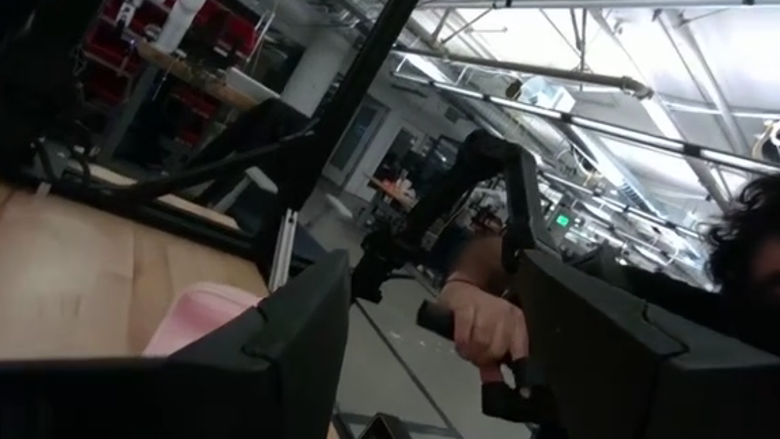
(1) State the distance between the gripper fingertips and the pale pink slide.
a. 25.3cm b. 43.2cm
Solution: b
